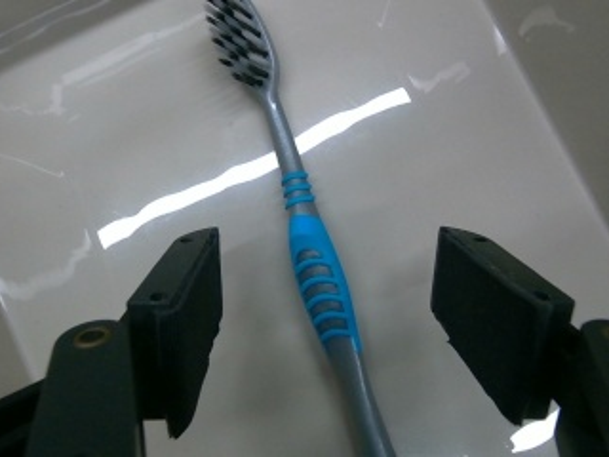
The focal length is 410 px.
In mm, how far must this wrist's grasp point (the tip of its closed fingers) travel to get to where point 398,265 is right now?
24

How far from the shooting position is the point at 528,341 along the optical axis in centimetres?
6.5

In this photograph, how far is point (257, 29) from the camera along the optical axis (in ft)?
0.398

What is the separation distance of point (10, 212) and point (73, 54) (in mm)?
53

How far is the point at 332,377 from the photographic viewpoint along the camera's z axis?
12.2 cm

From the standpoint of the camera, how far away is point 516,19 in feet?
0.396

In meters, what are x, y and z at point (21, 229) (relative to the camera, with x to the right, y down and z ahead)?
(-0.087, 0.000, 0.124)

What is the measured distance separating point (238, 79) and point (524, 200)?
0.094 metres

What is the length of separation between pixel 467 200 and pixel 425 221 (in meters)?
0.014

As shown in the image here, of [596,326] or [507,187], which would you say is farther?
[507,187]

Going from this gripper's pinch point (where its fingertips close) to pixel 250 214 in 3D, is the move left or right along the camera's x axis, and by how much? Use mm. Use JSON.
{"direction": "left", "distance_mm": 23}

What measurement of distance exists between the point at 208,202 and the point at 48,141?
5.4 centimetres

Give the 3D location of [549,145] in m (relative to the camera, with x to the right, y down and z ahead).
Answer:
(0.075, -0.025, 0.128)

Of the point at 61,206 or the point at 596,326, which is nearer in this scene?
the point at 596,326

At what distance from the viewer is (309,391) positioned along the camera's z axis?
0.122 m

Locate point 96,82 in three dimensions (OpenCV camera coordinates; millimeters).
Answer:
(-66, -46, 128)

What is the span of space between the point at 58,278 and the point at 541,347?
12.7cm

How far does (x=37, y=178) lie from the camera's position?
12.5 cm

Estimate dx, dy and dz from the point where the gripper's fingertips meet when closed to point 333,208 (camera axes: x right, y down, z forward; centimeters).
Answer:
(0.2, -1.4, 1.2)

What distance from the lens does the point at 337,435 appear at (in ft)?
0.398

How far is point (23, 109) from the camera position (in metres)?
0.127

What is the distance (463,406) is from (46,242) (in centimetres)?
13.5

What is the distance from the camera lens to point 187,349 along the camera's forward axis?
2.71 inches

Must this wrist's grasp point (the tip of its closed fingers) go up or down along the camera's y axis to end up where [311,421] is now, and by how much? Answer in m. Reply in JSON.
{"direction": "down", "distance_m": 0.049}

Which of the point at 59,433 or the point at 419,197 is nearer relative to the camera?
the point at 59,433
